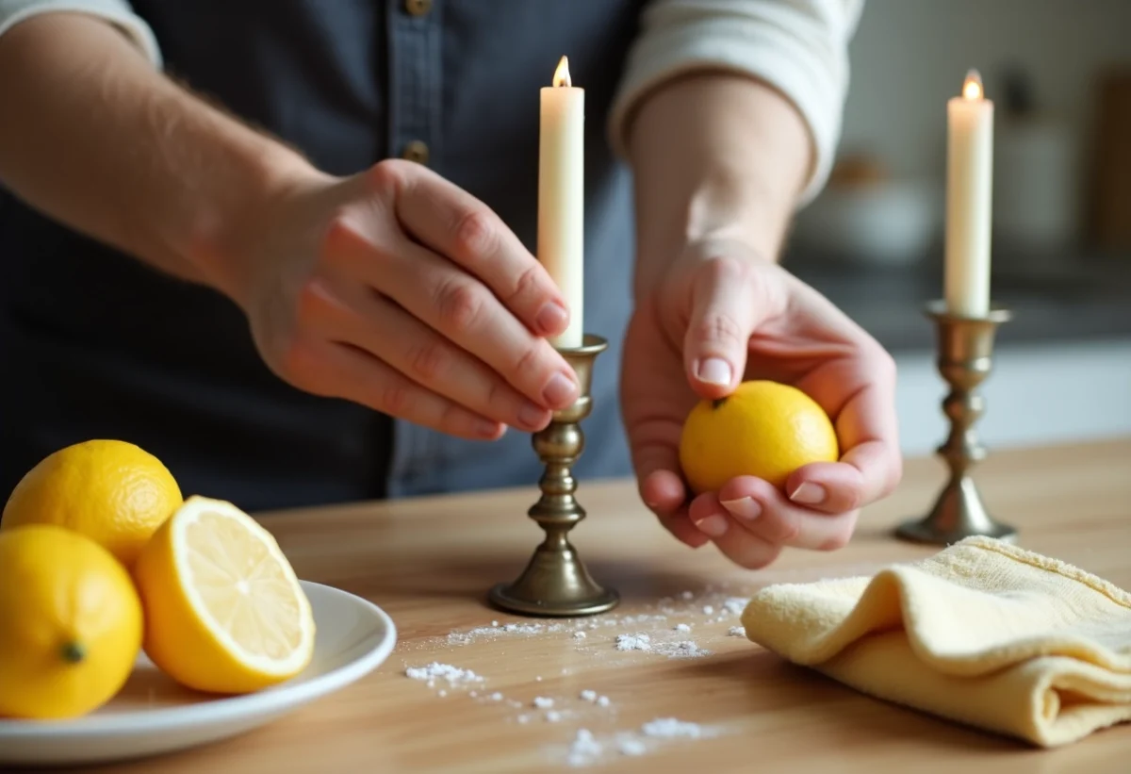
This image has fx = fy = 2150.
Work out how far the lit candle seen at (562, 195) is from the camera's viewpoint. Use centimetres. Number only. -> 90.9
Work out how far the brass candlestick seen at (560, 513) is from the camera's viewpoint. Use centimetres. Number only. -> 93.7
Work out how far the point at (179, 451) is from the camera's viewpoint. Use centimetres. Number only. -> 125.6
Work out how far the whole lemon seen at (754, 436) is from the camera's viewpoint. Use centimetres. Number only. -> 93.1
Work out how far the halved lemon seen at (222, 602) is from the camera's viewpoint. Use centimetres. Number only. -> 76.2
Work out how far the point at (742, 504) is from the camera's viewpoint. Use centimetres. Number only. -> 91.2
